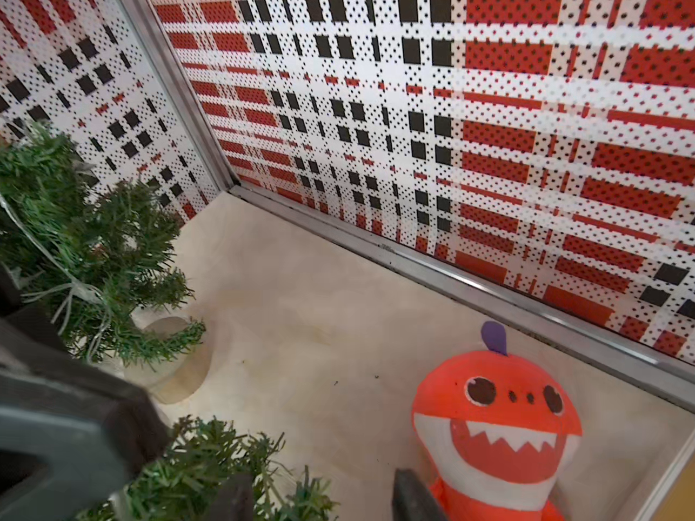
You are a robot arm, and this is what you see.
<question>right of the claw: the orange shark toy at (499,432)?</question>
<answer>Yep</answer>
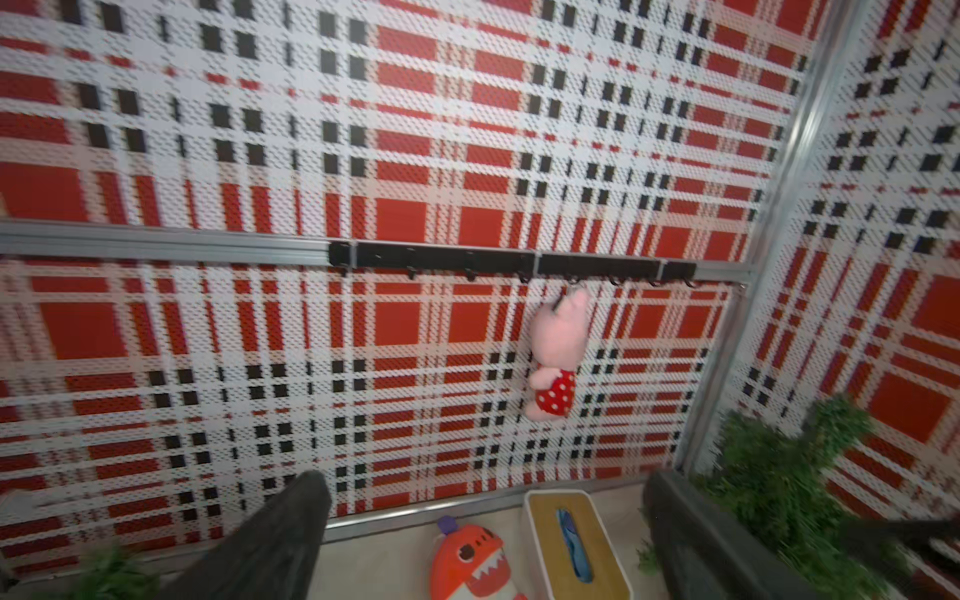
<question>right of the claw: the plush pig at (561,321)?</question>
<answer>Yep</answer>
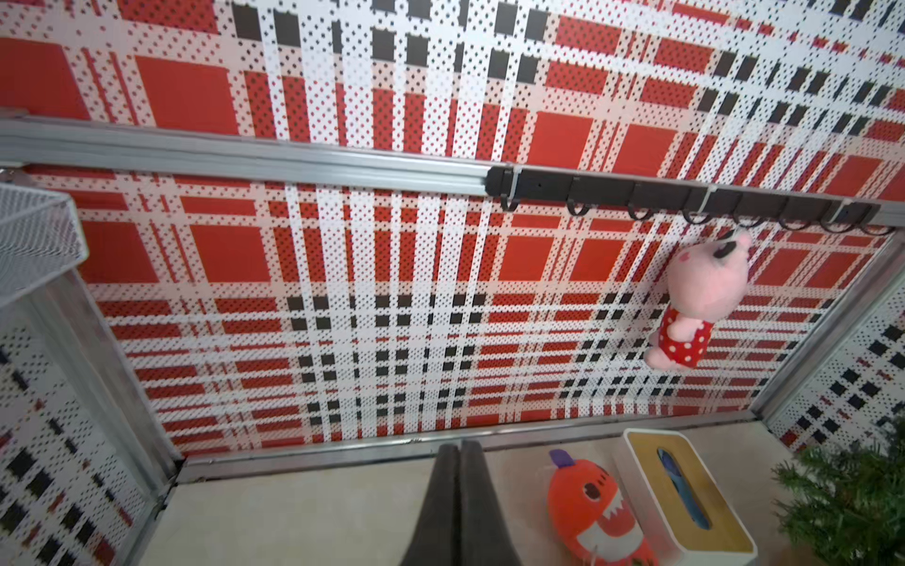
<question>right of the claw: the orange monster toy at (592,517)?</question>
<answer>Yep</answer>
